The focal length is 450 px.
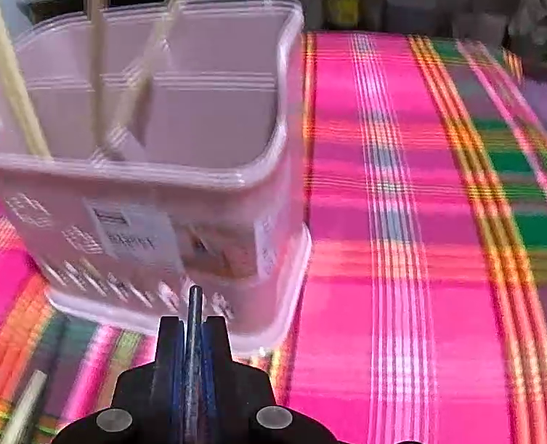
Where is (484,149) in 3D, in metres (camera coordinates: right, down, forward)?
(0.173, -0.057, 0.330)

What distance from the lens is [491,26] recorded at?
1.19 m

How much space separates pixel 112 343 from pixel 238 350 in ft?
0.23

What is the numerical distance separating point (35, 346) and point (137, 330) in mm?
62

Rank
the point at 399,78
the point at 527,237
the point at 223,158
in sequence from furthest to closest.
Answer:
the point at 399,78, the point at 527,237, the point at 223,158

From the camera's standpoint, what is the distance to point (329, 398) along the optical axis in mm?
197

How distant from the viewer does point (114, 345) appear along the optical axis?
22.2cm

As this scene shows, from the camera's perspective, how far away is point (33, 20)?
3.734ft

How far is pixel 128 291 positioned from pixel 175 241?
0.06 metres

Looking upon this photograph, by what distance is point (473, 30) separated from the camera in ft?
3.98

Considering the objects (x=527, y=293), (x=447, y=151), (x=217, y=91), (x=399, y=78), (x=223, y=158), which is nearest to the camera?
(x=217, y=91)

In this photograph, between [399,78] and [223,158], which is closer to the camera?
[223,158]

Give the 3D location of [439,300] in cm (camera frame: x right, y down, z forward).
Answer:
(9.3, 4.2, 23.4)

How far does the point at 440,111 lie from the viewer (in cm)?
37.6

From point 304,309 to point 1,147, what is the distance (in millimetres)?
178

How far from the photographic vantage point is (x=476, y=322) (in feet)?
0.72

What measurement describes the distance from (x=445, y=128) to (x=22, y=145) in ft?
1.04

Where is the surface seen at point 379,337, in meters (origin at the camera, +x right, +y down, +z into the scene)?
(0.056, 0.058, 0.220)

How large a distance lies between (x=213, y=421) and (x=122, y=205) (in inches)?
4.20

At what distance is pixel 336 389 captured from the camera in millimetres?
201

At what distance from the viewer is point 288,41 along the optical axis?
15.4 centimetres

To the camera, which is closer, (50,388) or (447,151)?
(50,388)

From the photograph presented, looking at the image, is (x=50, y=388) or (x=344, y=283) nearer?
(x=50, y=388)
